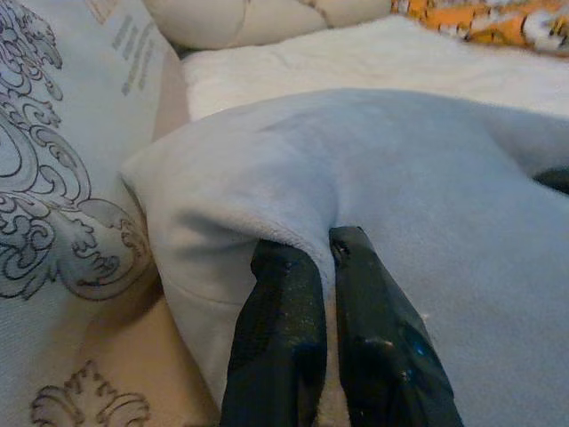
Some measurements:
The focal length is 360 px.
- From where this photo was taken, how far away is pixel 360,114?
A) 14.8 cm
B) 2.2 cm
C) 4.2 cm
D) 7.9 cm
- A) 14.8 cm
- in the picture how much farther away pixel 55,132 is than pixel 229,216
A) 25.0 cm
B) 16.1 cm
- B) 16.1 cm
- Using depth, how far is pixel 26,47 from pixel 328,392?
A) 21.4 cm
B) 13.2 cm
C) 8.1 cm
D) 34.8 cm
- D) 34.8 cm
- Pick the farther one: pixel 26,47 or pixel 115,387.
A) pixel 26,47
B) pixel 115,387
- A) pixel 26,47
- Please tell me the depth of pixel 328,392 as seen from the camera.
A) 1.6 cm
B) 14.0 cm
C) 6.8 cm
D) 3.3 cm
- C) 6.8 cm
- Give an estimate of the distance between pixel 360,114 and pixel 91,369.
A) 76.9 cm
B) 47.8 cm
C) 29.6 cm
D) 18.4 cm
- D) 18.4 cm
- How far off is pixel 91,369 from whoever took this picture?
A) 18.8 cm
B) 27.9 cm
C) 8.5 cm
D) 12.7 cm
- A) 18.8 cm
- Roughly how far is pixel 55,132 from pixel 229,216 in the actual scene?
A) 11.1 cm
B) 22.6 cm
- B) 22.6 cm
